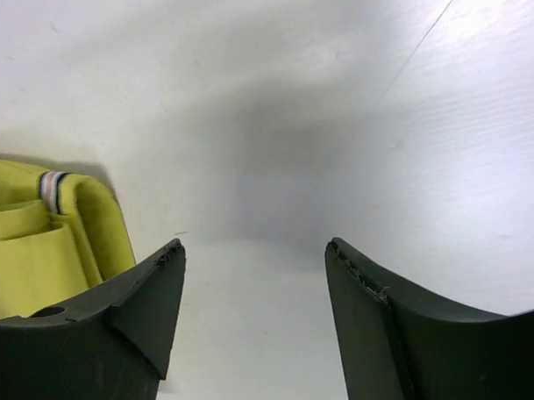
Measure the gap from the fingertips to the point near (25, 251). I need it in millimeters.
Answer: 133 millimeters.
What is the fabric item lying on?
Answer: It is lying on a pale, smooth surface.
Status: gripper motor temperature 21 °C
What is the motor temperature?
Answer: 21 °C
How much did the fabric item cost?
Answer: The photo can't show that.
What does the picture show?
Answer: A crumpled yellow-green cloth item lies at the left of a pale, shiny surface, with two dark gripper fingers at the bottom edge.
